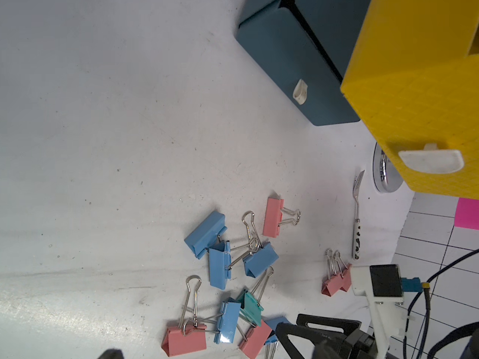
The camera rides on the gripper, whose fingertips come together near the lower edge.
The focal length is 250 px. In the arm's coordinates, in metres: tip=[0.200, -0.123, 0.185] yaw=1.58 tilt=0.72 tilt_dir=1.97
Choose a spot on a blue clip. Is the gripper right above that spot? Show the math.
Blue clip: at (202, 238)
Where the gripper would land: (92, 242)
Gap right in the image ≈ 0.109 m
Gap up in the image ≈ -0.013 m
Image right, in the arm's axes = (cos(yaw), sin(yaw)) = (cos(1.58), sin(1.58)) = (-0.009, 1.000)
Image up, in the arm's axes = (-sin(yaw), cos(yaw)) = (-1.000, -0.009)
Move = gap right * image right + gap up * image up = 0.109 * (-0.009, 1.000) + (-0.013) * (-1.000, -0.009) = (0.012, 0.109) m
Target = tip + move = (0.200, -0.123) + (0.012, 0.109) = (0.212, -0.014) m
Distance to move = sqrt(0.012^2 + 0.109^2) = 0.110 m
Lined up (within 0.02 m)? 0.110 >= 0.02, so no
